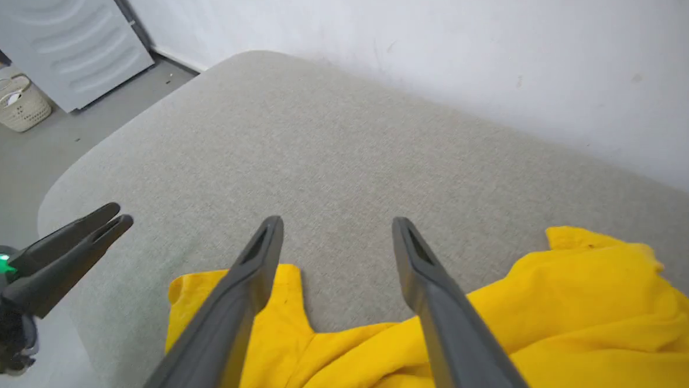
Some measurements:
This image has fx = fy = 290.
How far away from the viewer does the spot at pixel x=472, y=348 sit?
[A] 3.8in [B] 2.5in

[B] 2.5in

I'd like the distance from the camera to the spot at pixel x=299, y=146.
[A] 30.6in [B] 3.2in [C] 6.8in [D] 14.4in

[D] 14.4in

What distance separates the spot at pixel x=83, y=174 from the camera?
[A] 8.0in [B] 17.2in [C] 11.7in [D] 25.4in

[B] 17.2in

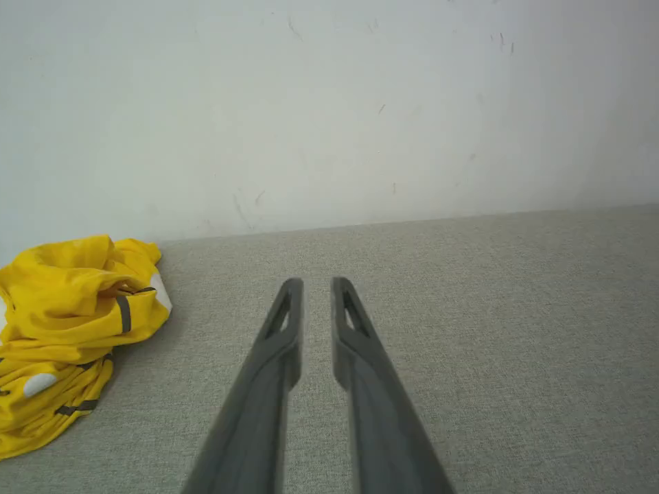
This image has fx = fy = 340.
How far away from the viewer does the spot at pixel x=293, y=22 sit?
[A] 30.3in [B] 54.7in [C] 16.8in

[C] 16.8in

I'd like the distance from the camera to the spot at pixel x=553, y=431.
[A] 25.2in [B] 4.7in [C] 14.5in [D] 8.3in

[D] 8.3in

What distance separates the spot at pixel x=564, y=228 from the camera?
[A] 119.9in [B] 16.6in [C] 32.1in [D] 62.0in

[B] 16.6in

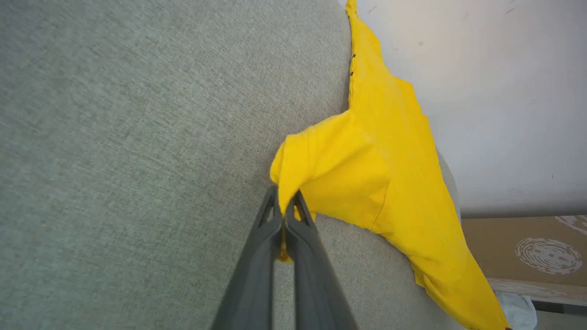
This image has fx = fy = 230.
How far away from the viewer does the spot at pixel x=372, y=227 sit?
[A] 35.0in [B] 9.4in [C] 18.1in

[B] 9.4in

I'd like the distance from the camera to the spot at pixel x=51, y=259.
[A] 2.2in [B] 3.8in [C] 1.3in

[B] 3.8in

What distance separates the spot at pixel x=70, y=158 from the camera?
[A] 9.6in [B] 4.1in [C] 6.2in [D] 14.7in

[B] 4.1in

